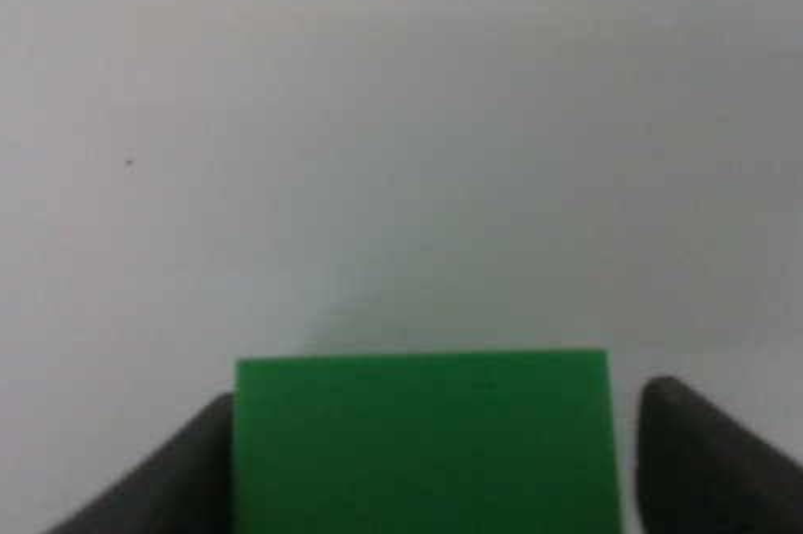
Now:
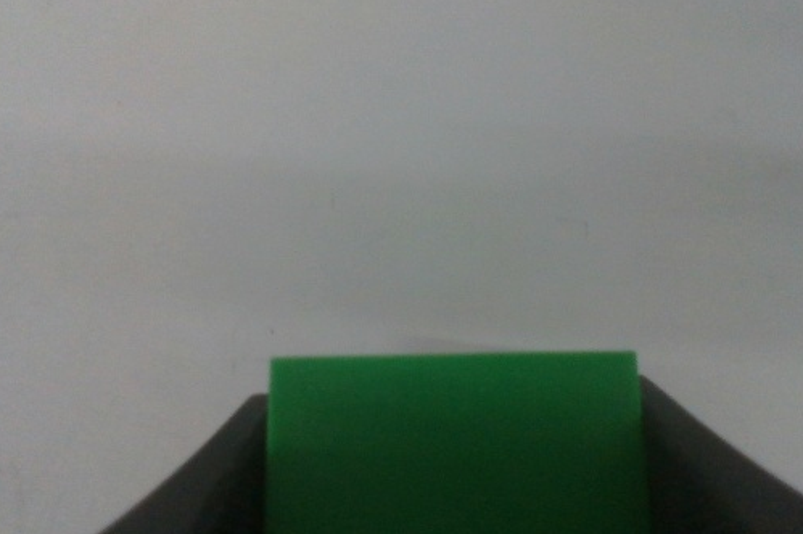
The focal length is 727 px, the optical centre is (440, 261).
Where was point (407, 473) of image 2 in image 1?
moved
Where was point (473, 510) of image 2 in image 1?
moved
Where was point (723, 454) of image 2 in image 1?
on the gripper
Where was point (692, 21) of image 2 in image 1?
out of view
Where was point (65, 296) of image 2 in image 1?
out of view
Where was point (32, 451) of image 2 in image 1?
out of view
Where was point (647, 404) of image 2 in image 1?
on the gripper
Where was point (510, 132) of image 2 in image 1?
out of view
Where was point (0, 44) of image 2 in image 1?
out of view
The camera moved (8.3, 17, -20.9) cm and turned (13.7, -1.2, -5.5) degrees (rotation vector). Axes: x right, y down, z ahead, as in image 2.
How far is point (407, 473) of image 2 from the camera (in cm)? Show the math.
Same point in image 1: it moved, so can't triangulate
Estimated depth ≈ 10.0 cm
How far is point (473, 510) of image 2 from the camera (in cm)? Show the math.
Same point in image 1: it moved, so can't triangulate
Estimated depth ≈ 9.9 cm
